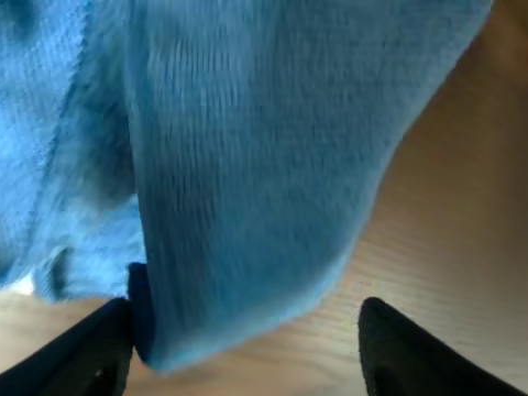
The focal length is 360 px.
> Which gripper-frame move puts the fingers right at the cloth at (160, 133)?
0.9 inches left; 1.8 inches up; 1.1 inches forward
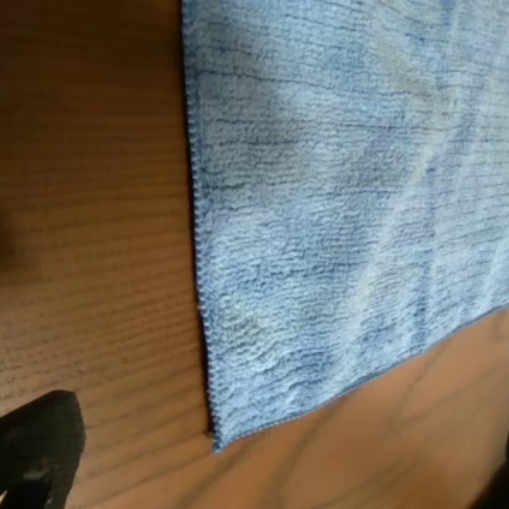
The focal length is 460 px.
> Which gripper-frame move puts the fingers right at the cloth at (365, 98)?
1.3 inches right; 1.8 inches up; 5.5 inches forward
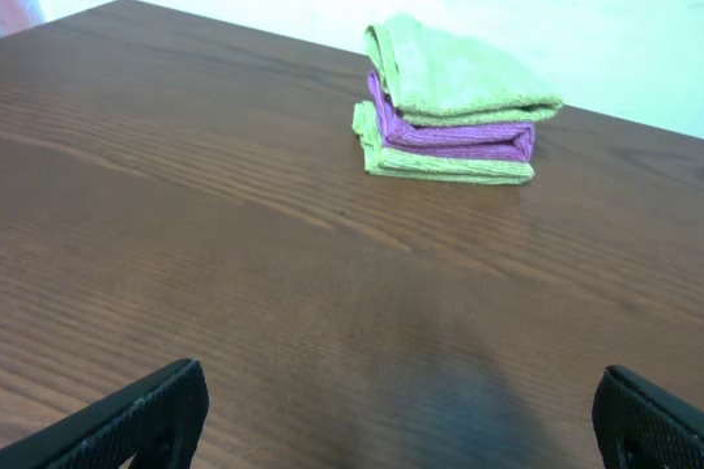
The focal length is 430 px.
> Which gripper-frame move puts the fingers right at the green cloth at (456, 84)?
1.9 inches right; 1.2 inches up; 11.8 inches forward
